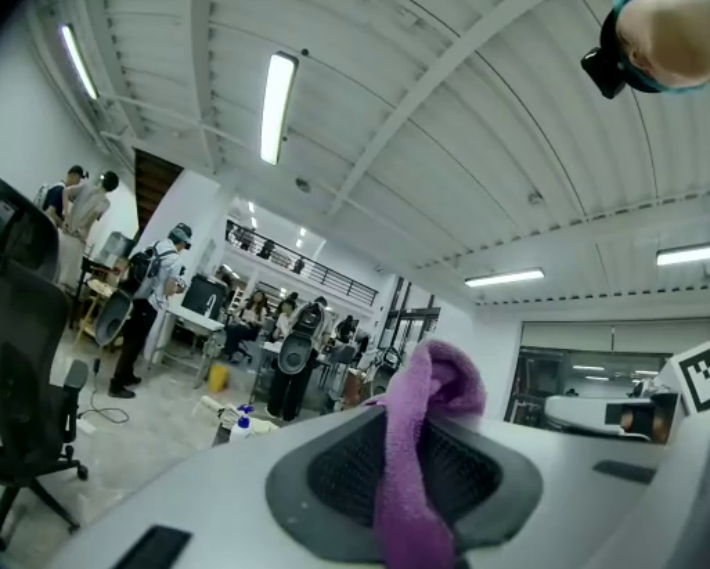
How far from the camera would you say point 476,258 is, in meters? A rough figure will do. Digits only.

2.73

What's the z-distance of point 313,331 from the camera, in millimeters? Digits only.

2309

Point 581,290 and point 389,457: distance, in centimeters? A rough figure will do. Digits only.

403

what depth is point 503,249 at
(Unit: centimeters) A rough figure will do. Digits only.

230

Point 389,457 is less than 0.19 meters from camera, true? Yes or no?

Yes.

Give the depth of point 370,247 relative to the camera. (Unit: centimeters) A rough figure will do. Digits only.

354

